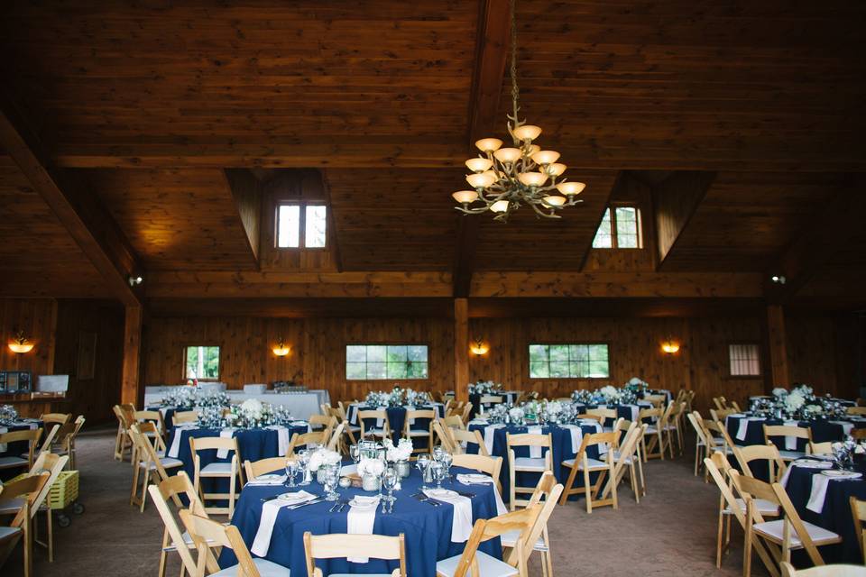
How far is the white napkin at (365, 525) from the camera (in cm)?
331.4
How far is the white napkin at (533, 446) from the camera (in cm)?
682.8
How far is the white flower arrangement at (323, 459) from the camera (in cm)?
397.4
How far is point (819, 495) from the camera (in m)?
4.320
